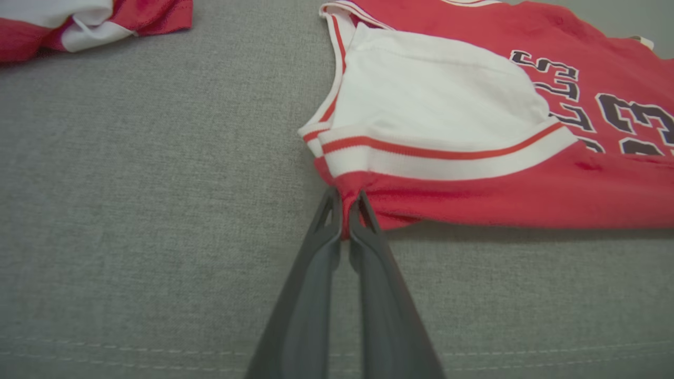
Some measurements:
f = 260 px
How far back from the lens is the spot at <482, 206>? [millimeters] The camera is 126 mm from the spot at <482, 206>.
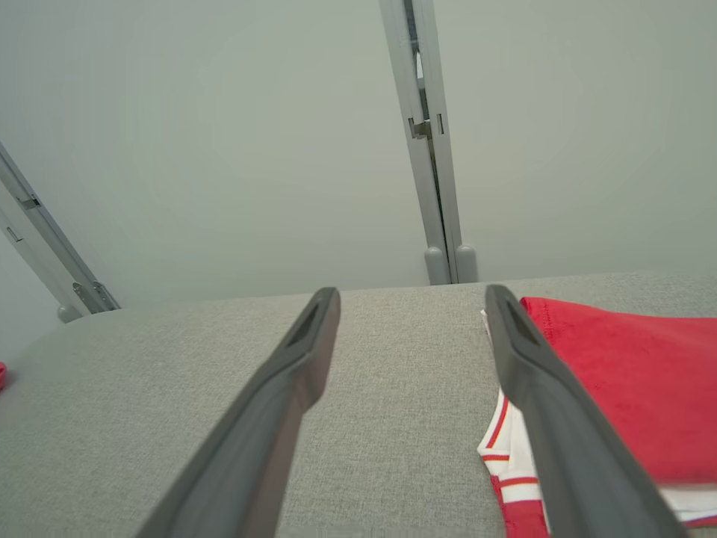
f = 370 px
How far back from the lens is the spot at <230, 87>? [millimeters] The camera is 715 mm from the spot at <230, 87>.
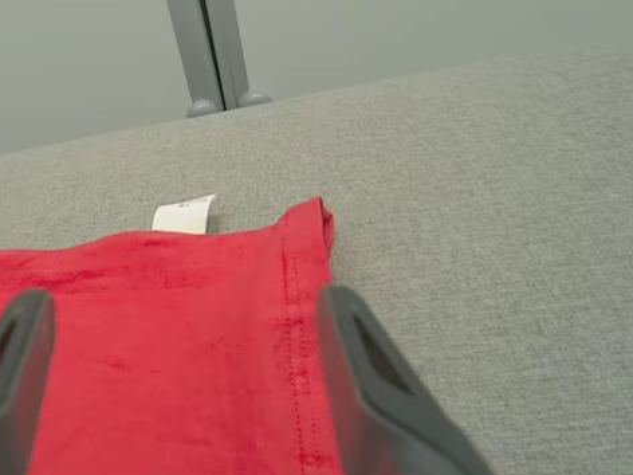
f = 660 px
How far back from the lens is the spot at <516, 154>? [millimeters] The camera is 359 mm from the spot at <516, 154>.
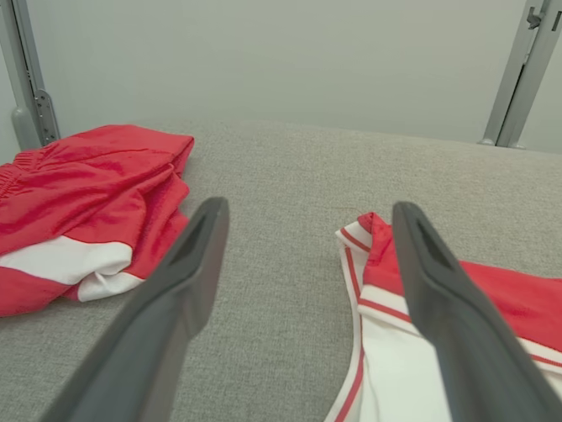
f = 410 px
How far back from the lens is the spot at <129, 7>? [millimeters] The camera is 798 mm from the spot at <129, 7>.
